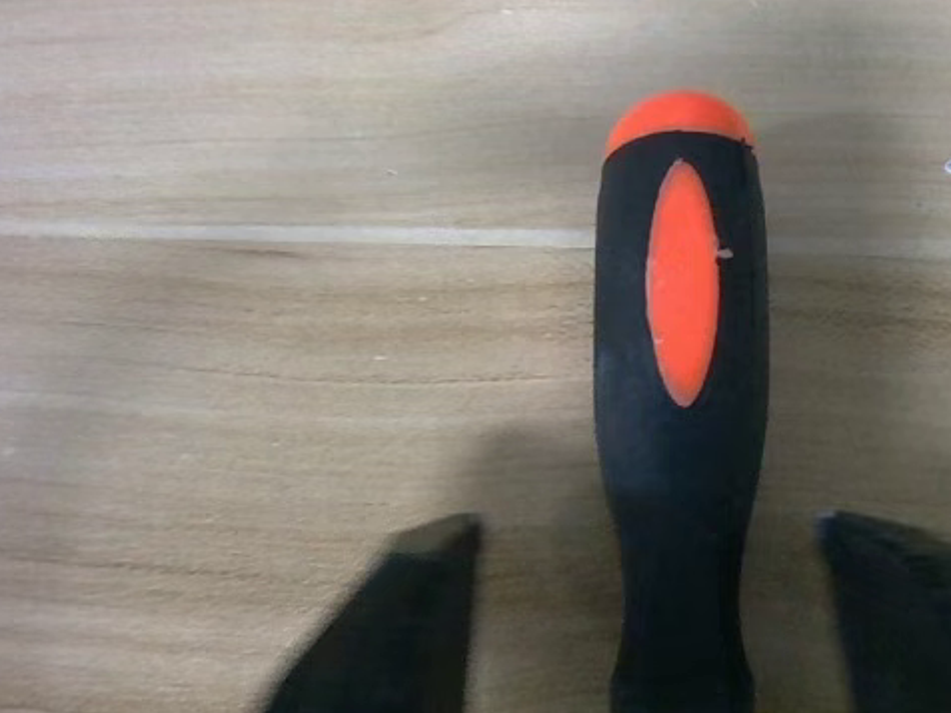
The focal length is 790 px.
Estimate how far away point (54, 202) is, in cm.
14.7
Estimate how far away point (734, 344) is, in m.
0.105
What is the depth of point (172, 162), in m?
0.149
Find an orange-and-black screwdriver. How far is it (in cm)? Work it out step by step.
Location: (682, 390)
Endpoints: (608, 498), (752, 500)
Apparent size = sqrt((752 - 608)**2 + (500 - 498)**2) = 144 px
True size ~ 1.9 cm
Distance from the camera = focal length * true size / apparent size = 790 * 1.9 / 144 = 10.4 cm
